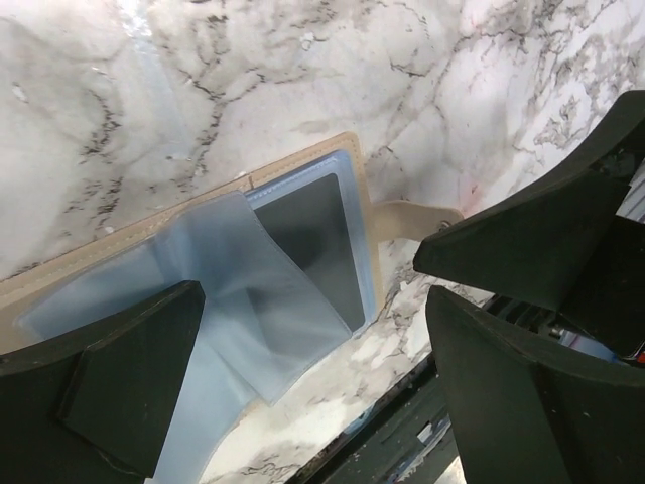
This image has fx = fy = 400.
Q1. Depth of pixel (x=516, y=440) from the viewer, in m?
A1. Roughly 0.077 m.

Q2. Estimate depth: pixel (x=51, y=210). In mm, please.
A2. Close to 118 mm.

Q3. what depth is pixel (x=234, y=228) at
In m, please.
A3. Pixel (x=234, y=228) sits about 0.151 m away.

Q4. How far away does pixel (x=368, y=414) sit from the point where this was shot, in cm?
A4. 27.9 cm, roughly.

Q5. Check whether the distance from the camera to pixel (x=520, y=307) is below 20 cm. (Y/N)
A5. N

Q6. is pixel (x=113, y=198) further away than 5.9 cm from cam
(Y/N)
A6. Y

